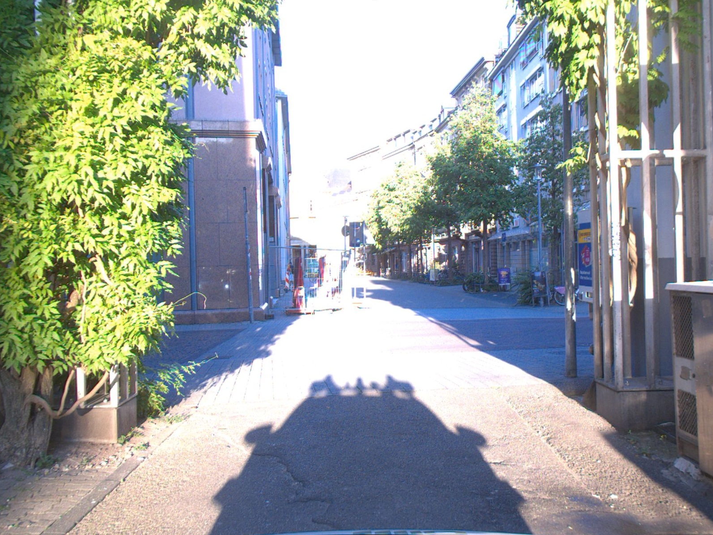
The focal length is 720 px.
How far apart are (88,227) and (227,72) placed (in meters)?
2.00

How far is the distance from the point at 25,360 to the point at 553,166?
24.1 metres

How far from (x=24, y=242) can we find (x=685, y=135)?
554 centimetres

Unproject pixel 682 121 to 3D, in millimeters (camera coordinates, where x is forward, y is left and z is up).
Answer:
(6738, -3092, 1311)

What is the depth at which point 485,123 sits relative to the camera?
40825 millimetres

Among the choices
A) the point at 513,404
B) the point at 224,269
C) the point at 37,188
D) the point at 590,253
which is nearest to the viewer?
the point at 37,188

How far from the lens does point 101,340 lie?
5735 mm

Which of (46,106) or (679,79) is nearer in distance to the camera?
(46,106)

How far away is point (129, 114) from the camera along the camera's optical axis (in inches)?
229

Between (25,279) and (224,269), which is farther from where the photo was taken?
(224,269)

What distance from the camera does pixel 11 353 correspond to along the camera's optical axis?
5.38 meters

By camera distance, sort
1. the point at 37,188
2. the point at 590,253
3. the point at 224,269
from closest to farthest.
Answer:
the point at 37,188, the point at 590,253, the point at 224,269

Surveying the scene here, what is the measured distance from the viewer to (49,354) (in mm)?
5651

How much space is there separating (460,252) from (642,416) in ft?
232

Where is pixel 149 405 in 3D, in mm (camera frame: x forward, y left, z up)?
(7182, 2055, -1296)

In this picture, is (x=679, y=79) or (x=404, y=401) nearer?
(x=679, y=79)

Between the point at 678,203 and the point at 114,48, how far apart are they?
538 cm

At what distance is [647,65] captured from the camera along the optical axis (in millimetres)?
6187

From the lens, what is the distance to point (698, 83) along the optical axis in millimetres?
6475

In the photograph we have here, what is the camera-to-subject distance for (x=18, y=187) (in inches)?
221

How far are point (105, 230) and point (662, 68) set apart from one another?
5168 millimetres

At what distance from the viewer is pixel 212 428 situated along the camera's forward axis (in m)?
6.77

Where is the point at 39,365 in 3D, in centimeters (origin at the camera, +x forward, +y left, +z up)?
(562, 245, -72)
